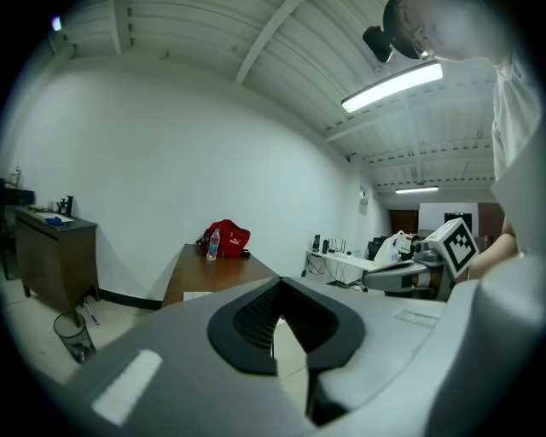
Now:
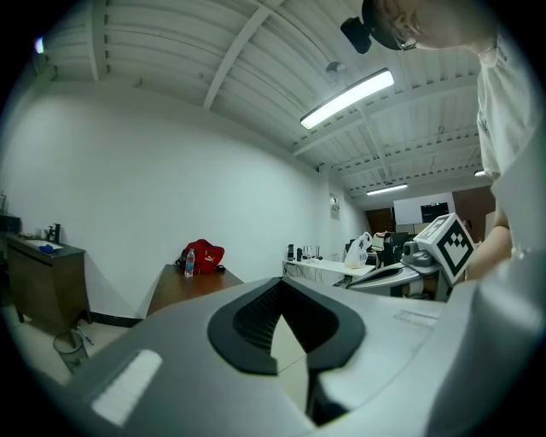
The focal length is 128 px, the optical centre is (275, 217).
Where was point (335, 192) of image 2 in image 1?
[365, 186]
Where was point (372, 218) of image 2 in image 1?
[395, 219]
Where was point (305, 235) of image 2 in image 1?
[332, 228]
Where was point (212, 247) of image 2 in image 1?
[238, 230]
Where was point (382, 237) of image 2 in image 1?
[410, 239]
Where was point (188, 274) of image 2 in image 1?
[210, 256]
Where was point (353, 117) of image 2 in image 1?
[393, 107]
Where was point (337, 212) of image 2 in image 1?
[365, 207]
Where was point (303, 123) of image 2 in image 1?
[343, 106]
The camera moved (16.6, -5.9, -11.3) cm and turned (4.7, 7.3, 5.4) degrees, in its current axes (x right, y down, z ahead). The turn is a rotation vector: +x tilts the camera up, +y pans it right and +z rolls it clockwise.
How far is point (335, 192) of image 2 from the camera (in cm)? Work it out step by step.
Match in image 1: (365, 186)
Lens distortion: too large to triangulate
Estimated depth ≈ 293.9 cm
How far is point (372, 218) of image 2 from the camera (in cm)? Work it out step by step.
Match in image 1: (395, 219)
Lens distortion: too large to triangulate
Estimated depth ≈ 447.4 cm
